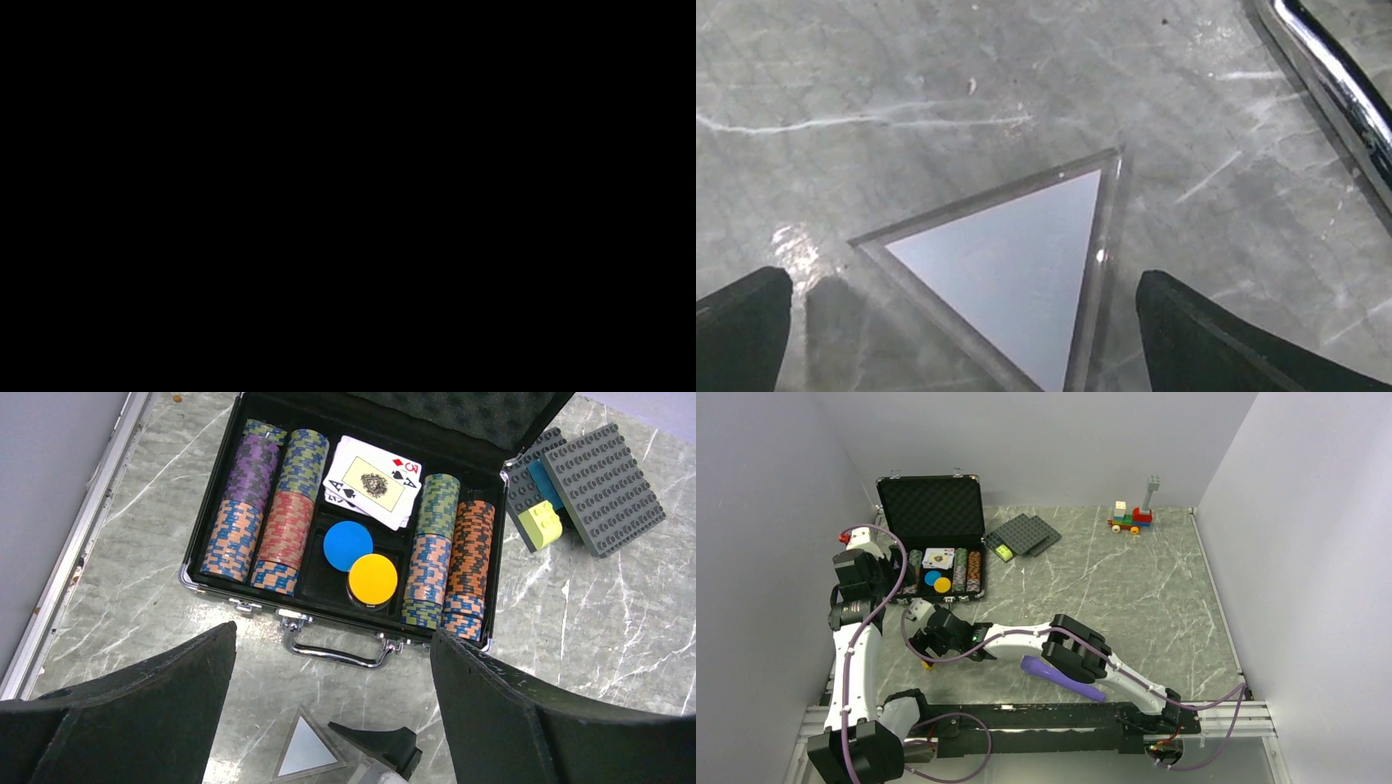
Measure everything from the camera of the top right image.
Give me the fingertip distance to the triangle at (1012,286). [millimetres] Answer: That's about 16 mm.
